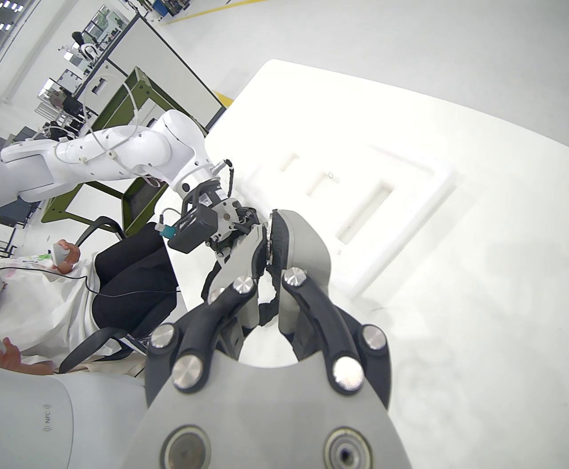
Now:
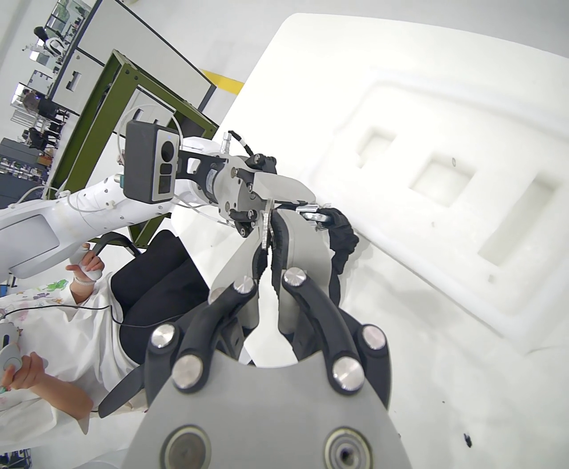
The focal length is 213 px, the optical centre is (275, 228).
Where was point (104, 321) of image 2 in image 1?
[81, 290]
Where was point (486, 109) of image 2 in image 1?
[364, 142]
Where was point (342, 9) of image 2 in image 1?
[339, 57]
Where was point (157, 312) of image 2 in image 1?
[129, 285]
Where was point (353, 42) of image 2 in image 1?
[303, 89]
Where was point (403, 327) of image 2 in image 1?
hidden
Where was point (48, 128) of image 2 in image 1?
[69, 124]
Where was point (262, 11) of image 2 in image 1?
[275, 49]
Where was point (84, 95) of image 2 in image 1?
[105, 100]
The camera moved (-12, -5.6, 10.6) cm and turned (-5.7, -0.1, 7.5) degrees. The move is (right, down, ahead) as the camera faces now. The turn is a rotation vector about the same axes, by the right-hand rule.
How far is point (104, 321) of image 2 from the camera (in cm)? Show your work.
In image 1: (81, 290)
Lens distortion: too large to triangulate
Depth by eye ≈ 61.6 cm
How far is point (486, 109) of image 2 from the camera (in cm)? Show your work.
In image 1: (364, 142)
Lens distortion: too large to triangulate
Depth by eye ≈ 21.9 cm
